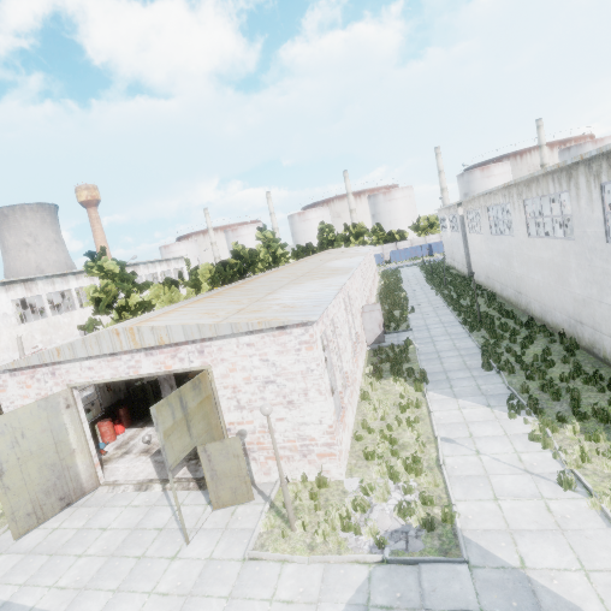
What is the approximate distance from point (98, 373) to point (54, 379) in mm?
1936

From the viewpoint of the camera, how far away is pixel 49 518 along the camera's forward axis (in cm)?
1247

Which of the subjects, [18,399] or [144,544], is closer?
[144,544]

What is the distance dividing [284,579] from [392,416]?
770 cm

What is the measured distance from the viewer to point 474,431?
13.1m

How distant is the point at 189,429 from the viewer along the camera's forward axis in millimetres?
10702

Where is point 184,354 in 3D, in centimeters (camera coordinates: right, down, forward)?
(-388, 156, 1202)

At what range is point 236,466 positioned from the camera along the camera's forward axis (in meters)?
11.1

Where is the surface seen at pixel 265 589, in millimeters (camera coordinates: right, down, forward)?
(-907, 6192, 8417)

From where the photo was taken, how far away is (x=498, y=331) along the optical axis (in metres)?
22.7

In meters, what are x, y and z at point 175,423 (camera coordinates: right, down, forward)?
(-3.53, 3.19, 10.17)

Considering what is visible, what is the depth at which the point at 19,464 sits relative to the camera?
11.7m

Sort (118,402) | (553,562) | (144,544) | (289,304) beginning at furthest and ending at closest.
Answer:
1. (118,402)
2. (289,304)
3. (144,544)
4. (553,562)

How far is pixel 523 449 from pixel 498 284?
69.1 feet

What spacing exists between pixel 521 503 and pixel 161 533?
31.1 ft

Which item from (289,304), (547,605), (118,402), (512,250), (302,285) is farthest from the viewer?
(512,250)

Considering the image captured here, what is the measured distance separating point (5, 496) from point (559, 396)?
730 inches

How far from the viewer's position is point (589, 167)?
47.4ft

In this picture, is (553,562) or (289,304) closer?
(553,562)

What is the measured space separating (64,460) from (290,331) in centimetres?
926

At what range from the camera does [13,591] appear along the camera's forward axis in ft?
31.5

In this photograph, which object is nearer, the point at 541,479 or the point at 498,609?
the point at 498,609

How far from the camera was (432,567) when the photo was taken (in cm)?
821
